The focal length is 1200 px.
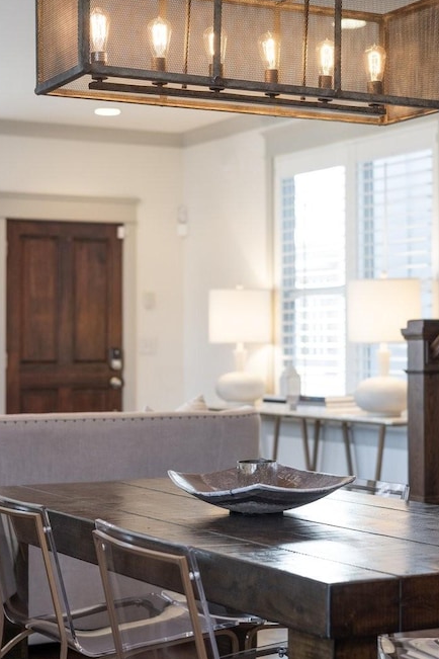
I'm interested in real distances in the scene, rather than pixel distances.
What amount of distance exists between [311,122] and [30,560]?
4.61 meters

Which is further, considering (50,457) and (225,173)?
(225,173)

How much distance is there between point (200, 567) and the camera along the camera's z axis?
2450 millimetres

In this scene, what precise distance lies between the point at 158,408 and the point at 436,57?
6072 millimetres

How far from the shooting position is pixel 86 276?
30.7 ft

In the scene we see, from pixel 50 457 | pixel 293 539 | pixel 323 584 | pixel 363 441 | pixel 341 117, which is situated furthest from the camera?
pixel 363 441

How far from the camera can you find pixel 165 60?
334 cm

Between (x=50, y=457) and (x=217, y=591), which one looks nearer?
(x=217, y=591)

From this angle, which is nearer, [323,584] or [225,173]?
[323,584]

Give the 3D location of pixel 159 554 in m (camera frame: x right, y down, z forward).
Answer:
(-0.12, 0.44, 2.37)

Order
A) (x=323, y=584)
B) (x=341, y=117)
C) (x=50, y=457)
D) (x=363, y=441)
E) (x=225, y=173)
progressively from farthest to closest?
(x=225, y=173) → (x=363, y=441) → (x=50, y=457) → (x=341, y=117) → (x=323, y=584)

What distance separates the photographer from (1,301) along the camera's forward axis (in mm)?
8943

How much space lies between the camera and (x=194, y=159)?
30.9 ft

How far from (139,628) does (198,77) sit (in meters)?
1.55

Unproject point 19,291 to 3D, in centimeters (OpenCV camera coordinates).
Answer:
(-151, -29, 908)

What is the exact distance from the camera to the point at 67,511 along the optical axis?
304cm

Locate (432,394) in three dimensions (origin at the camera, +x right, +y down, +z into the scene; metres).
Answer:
(0.88, 0.27, 5.00)

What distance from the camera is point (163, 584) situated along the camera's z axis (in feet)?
7.98

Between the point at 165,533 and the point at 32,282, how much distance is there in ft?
21.7

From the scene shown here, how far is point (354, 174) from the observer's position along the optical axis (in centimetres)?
760

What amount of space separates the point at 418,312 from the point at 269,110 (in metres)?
3.12

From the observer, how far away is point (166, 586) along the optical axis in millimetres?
2429

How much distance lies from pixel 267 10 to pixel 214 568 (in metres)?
1.76
